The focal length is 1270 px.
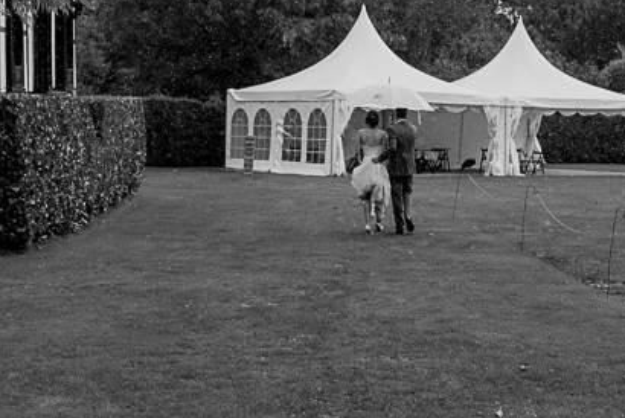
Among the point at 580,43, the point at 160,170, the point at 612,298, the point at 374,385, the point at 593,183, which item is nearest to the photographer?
the point at 374,385

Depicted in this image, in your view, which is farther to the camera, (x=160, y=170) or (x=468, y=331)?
(x=160, y=170)

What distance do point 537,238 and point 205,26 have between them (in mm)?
24344

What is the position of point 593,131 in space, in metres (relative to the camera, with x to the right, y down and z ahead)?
(9.15, -2.50, 40.75)

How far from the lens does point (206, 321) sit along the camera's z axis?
31.7 feet

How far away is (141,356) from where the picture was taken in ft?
27.3

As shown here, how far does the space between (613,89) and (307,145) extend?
14826 millimetres

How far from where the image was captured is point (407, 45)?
45.0 metres

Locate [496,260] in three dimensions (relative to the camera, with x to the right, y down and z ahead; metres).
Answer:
(1.97, 0.55, 13.52)

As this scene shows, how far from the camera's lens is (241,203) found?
69.8ft

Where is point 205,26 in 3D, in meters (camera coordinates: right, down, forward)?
(-3.26, -5.55, 38.62)

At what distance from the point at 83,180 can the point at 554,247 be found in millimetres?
6185

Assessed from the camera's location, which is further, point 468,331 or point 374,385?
point 468,331

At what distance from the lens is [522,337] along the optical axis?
29.2ft

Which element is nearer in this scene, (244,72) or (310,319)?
(310,319)

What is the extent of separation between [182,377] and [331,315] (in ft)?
7.97

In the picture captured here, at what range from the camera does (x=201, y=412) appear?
680cm

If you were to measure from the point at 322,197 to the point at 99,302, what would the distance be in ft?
41.2

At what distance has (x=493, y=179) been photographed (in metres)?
30.5

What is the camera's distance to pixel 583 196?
24064mm

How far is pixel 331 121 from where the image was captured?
30.4 metres

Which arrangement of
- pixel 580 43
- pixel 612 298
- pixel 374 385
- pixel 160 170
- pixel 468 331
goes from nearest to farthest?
pixel 374 385
pixel 468 331
pixel 612 298
pixel 160 170
pixel 580 43

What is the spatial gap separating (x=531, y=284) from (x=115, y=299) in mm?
3766
